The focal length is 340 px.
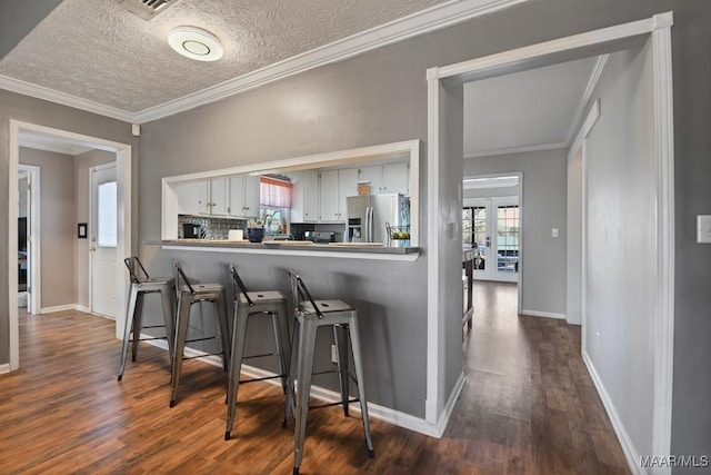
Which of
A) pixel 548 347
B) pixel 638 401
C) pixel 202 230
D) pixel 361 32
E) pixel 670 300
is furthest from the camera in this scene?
pixel 202 230

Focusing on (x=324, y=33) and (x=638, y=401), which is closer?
(x=638, y=401)

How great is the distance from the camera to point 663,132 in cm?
140

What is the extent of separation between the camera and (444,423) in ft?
6.68

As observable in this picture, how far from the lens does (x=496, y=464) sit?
1.72 metres

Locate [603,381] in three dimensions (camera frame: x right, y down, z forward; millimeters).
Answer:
(1731, 999, 2381)

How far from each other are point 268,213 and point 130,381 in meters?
3.28

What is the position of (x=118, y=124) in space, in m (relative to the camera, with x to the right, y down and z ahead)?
(-2.40, -1.15, 3.46)

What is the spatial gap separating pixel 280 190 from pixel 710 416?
5.46 m

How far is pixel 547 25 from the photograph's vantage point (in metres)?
1.66

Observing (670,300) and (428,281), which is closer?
(670,300)

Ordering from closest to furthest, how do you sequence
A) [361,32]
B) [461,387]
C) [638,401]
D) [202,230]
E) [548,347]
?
[638,401], [361,32], [461,387], [548,347], [202,230]

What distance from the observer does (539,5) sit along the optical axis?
1673mm

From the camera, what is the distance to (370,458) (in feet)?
5.73

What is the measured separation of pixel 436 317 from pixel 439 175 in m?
0.80

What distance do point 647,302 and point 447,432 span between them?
4.04 ft

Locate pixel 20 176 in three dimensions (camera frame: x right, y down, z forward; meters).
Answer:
(-5.24, -0.96, 5.34)

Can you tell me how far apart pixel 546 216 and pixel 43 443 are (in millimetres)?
5518

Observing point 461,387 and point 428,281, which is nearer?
point 428,281

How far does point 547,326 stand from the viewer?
4301 millimetres

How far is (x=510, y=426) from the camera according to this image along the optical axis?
2051mm

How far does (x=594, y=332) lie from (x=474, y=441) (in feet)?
4.95

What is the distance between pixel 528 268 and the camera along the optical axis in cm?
496
